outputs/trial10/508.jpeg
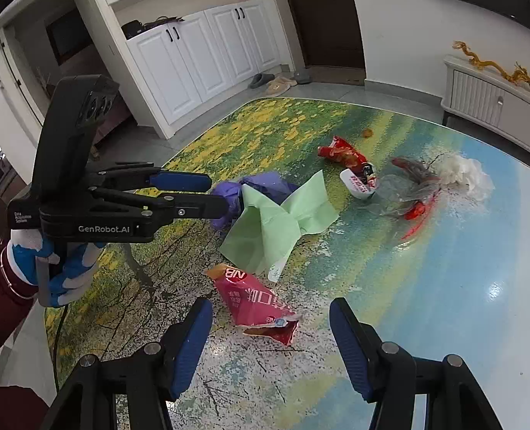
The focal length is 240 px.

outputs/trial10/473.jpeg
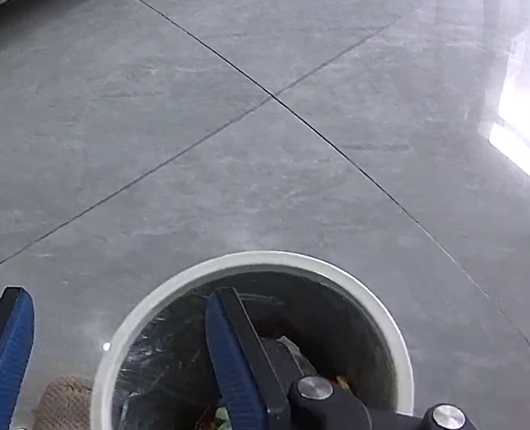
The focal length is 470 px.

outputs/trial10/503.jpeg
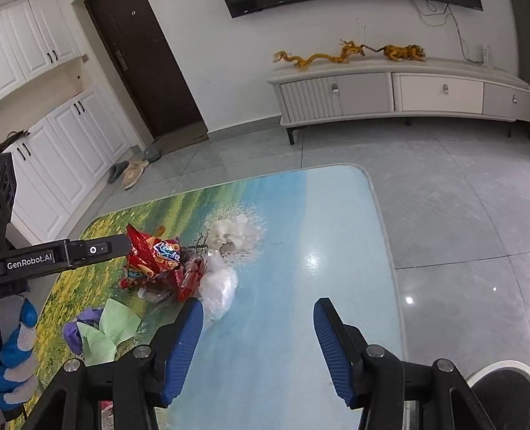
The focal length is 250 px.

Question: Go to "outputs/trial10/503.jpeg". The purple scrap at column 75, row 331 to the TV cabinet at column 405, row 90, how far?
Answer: 59.7 inches.

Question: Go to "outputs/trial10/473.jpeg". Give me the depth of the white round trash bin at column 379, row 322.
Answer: 14.3 inches.

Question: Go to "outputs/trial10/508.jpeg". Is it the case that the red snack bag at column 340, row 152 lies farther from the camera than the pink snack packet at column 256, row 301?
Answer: Yep.

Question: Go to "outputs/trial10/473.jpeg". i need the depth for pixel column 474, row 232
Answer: 27.4 inches.

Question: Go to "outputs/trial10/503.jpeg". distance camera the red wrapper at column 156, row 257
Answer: 8.9 inches.

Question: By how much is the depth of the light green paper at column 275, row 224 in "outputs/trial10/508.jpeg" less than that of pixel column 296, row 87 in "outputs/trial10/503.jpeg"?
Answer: 39.5 inches.

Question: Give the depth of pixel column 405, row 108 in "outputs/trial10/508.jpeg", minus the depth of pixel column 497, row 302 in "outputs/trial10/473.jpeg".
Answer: 22.6 inches.

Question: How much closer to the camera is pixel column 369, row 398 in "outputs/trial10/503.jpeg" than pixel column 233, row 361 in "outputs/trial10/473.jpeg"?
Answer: 1.8 inches.

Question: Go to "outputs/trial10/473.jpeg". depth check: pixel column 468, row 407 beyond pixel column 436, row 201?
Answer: Nope.

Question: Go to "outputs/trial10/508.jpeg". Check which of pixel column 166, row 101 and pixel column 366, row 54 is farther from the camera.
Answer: Pixel column 166, row 101.

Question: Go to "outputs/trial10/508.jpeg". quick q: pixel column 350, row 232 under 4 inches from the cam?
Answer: Nope.

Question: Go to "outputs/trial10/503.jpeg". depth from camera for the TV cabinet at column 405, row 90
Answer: 41.7 inches.

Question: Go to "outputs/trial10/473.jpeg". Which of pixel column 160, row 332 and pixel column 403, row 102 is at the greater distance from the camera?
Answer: Pixel column 403, row 102.

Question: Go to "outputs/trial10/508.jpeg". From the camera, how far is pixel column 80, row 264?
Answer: 5.9 inches.

